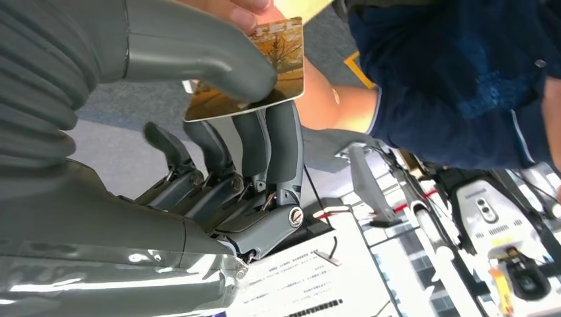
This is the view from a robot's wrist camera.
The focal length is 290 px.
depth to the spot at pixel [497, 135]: 16.8 in
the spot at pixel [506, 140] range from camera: 16.7 in
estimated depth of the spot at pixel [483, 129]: 17.0 in
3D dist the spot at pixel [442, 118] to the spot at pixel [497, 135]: 3.3 in
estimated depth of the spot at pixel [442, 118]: 17.3 in
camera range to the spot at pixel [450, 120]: 17.3 in
